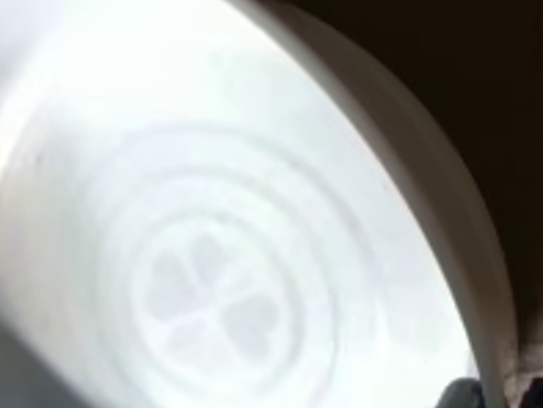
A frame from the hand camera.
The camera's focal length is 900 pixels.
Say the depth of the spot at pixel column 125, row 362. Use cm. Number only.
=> 16.3
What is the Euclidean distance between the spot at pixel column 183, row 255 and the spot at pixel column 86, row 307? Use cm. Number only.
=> 2.2
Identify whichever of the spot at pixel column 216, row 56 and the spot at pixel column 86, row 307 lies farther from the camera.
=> spot at pixel column 86, row 307
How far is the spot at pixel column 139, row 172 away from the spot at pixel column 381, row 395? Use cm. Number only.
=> 5.2
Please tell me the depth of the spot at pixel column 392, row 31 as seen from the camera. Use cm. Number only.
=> 13.3
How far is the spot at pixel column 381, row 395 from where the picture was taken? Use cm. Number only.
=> 14.2
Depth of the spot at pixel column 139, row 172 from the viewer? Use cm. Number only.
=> 15.2
